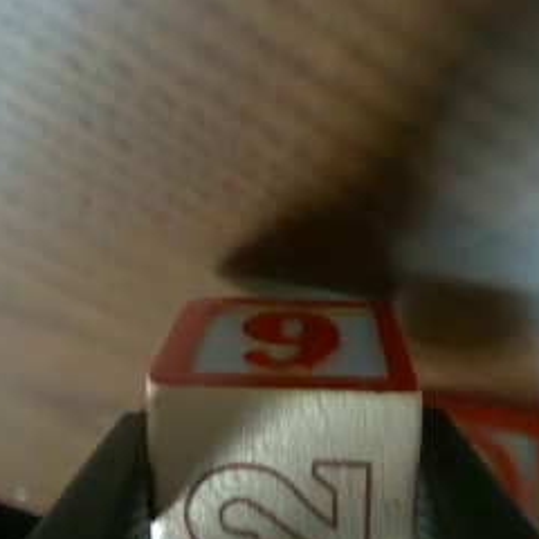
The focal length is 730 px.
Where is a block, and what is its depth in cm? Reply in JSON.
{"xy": [284, 396], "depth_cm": 7.4}
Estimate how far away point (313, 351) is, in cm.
8.5
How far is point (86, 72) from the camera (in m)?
0.077
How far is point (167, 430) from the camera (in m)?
0.076
